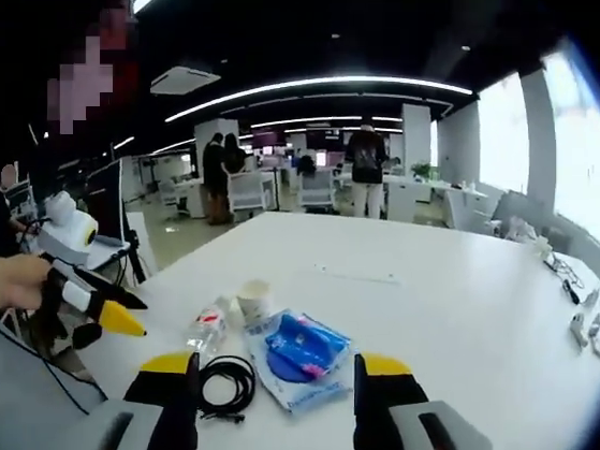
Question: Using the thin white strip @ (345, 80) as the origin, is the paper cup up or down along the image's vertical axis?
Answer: down

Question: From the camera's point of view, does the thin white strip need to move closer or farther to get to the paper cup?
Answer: closer

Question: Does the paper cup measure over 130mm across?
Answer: no

